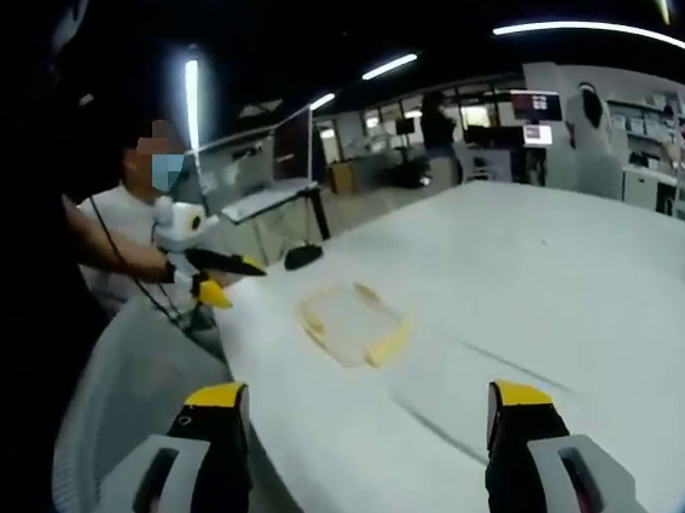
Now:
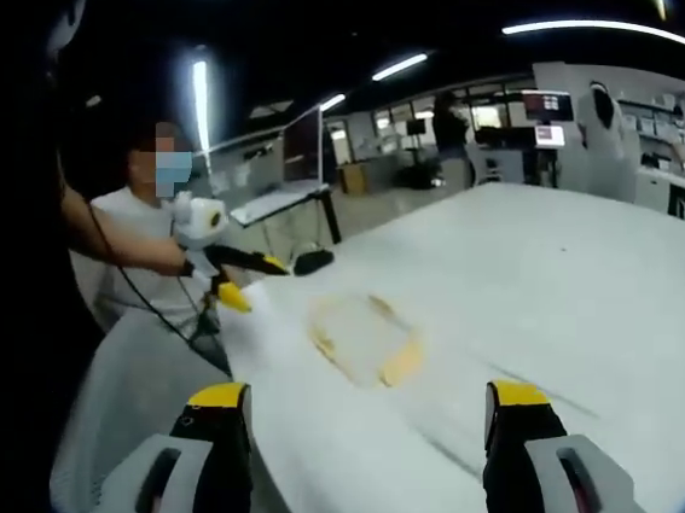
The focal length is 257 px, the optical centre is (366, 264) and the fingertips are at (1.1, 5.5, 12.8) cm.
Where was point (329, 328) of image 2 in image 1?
[319, 317]
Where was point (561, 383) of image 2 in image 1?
[543, 365]
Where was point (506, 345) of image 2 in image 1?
[489, 330]
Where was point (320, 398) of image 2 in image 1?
[312, 381]
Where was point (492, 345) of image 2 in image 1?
[475, 330]
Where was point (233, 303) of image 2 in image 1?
[215, 301]
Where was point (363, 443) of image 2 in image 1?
[353, 420]
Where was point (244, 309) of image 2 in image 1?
[226, 306]
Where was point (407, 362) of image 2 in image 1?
[395, 346]
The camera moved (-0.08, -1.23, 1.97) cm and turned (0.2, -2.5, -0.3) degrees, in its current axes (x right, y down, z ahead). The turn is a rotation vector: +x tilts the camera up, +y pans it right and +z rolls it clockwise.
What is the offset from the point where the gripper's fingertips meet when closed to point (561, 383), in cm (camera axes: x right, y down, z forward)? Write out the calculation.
In image 1: (543, 365)
Lens distortion: too large to triangulate
Depth by eye ≈ 18.6 cm
Right of the camera ≈ 20.0 cm
Down from the camera ≈ 12.2 cm
Offset = (right, down, depth) − fingertips = (20.0, 12.2, 18.6) − (1.1, 5.5, 12.8) = (18.9, 6.7, 5.8) cm
If I closed now, would that point be between the fingertips? no
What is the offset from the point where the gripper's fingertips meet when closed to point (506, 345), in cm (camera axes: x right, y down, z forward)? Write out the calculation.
In image 1: (489, 330)
Lens distortion: too large to triangulate
Depth by eye ≈ 25.8 cm
Right of the camera ≈ 16.4 cm
Down from the camera ≈ 9.5 cm
Offset = (right, down, depth) − fingertips = (16.4, 9.5, 25.8) − (1.1, 5.5, 12.8) = (15.3, 4.0, 13.0) cm
If I closed now, would that point be between the fingertips? no
